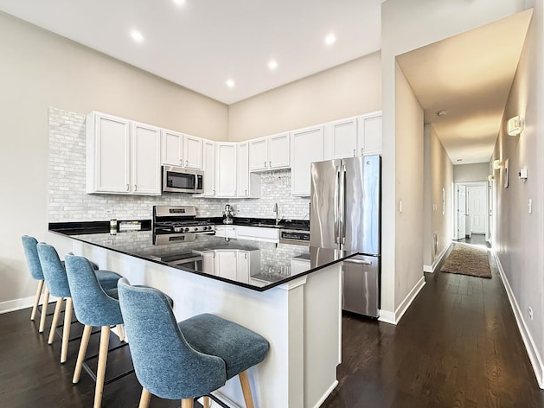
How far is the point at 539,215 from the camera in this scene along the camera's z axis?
195 centimetres

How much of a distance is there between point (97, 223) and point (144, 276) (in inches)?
89.2

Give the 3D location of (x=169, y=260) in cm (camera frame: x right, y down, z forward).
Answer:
(-57, 32, 150)

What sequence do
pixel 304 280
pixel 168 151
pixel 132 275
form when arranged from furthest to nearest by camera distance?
pixel 168 151 > pixel 132 275 > pixel 304 280

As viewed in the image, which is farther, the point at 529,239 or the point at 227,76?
the point at 227,76

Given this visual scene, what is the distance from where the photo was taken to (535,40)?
2041 mm

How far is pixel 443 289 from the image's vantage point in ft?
13.2

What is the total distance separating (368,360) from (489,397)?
0.76 meters

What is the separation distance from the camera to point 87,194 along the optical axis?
3724 millimetres

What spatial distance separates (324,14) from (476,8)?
1.43m

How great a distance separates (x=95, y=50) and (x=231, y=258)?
398 cm

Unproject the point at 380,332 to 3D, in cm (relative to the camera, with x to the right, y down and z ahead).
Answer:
(106, 126, 265)

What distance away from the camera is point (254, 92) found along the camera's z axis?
5.17 metres

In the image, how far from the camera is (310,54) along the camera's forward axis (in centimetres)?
389

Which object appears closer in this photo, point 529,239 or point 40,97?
point 529,239

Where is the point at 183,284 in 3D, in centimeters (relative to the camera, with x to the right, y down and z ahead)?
(-59, 54, 179)

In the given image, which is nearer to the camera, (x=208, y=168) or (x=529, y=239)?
(x=529, y=239)

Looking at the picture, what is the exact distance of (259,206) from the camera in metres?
5.22

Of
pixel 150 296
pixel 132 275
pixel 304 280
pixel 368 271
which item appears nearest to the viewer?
pixel 150 296

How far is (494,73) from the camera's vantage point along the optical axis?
3.08 meters

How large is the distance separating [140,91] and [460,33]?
4234 mm

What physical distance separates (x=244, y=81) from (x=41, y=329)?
14.3ft

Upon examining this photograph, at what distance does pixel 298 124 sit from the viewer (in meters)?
4.77
